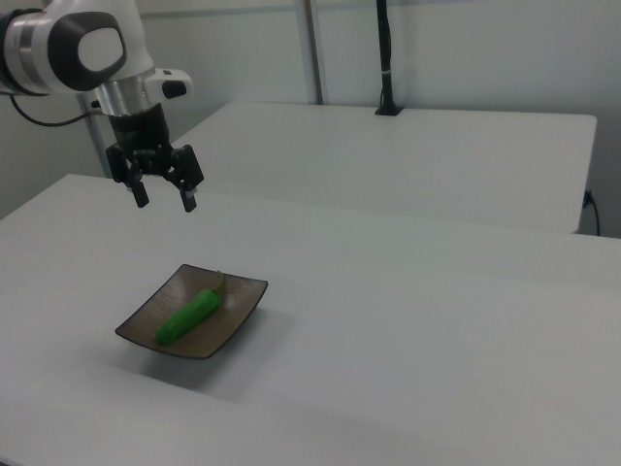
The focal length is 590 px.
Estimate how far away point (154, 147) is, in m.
0.85
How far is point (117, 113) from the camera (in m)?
0.80
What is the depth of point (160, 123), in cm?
83.9
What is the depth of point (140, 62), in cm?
78.5
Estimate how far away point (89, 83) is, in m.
0.71
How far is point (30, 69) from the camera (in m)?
0.69
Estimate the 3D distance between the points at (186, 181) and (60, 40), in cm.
26.1
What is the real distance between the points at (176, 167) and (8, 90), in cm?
24.5
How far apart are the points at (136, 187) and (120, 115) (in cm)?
14.1
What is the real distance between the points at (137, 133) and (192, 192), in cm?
12.2
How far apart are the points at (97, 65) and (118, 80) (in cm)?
7.3
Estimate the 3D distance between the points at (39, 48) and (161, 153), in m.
0.23
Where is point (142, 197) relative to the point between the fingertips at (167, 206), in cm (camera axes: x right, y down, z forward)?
-4.3, -1.4, 1.0
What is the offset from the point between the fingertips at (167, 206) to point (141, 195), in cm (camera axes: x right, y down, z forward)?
-4.3, -1.7, 0.7
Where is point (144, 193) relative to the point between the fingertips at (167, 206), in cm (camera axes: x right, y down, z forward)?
-4.0, -2.1, 1.3
